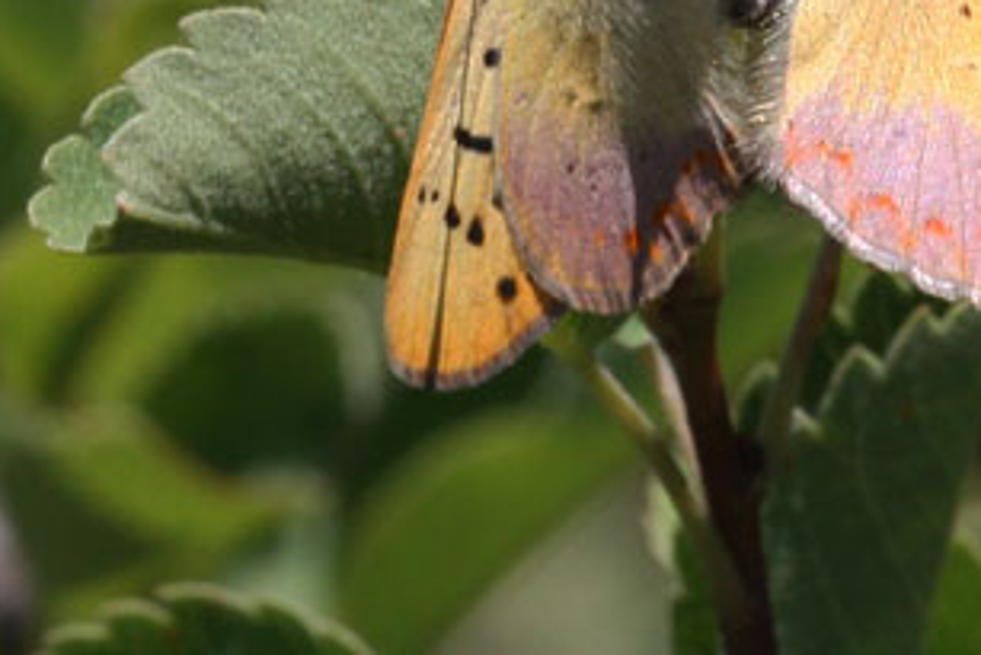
<question>What is the direct line distance between the green leaf at x=257, y=132 and the butterfly at x=557, y=78 in meters? Number only.</question>
<answer>0.014</answer>
<question>Between the point at x=768, y=289 and the point at x=270, y=193, what's the distance in meters? Number only.</question>
<answer>0.038</answer>
<question>Distance of the point at x=557, y=317 from the lens in meters? Number only.</question>
<answer>0.092</answer>
<question>For this image, is the green leaf at x=257, y=132 less than 0.2 meters away from the camera?</question>
<answer>yep</answer>
<question>Can you tell me whether the point at x=742, y=123 or the point at x=768, y=289 is closer to the camera?</question>
<answer>point at x=742, y=123</answer>
